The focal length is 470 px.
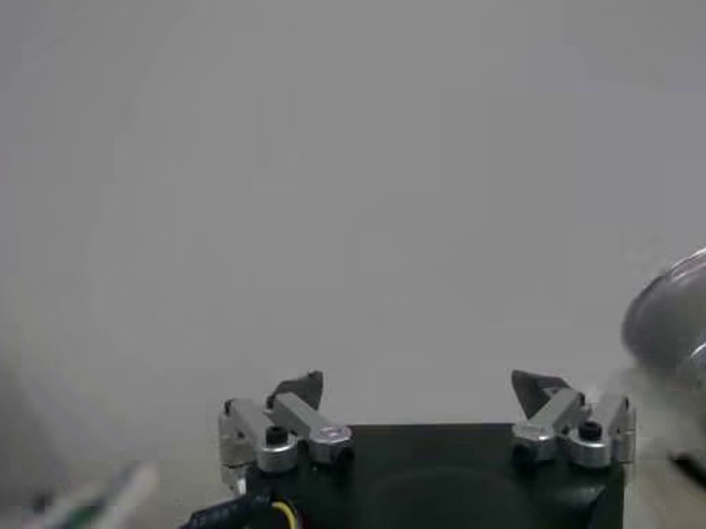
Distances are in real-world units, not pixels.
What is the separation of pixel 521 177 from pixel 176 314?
0.480 meters

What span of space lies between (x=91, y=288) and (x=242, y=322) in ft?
0.693

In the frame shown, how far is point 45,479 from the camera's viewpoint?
2.374 ft

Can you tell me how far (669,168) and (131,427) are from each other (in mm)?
785

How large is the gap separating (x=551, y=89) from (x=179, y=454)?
686 millimetres

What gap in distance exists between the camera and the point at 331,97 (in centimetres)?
56.5

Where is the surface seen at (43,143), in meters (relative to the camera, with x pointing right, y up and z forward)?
(-0.390, 0.154, 0.633)

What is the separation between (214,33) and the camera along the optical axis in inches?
22.69

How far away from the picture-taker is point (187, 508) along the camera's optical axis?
694 mm

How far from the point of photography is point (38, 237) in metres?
0.662

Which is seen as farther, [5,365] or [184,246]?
[5,365]

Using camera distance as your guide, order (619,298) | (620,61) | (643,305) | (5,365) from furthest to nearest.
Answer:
(5,365) > (619,298) > (620,61) > (643,305)

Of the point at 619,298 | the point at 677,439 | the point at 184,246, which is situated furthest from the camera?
the point at 184,246

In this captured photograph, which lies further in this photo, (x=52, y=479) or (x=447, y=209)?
(x=52, y=479)

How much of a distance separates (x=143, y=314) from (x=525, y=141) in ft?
1.779

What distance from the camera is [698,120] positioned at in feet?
1.691

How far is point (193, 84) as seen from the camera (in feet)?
1.943

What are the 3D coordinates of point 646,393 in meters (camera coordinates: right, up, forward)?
(0.182, -0.080, 0.276)

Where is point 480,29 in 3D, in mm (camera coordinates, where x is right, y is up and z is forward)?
(147, 269, 531)

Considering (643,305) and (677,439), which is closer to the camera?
(677,439)

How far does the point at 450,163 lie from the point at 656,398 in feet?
1.187

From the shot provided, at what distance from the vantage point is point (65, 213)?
2.129 feet

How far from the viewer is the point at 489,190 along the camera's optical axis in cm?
55.9
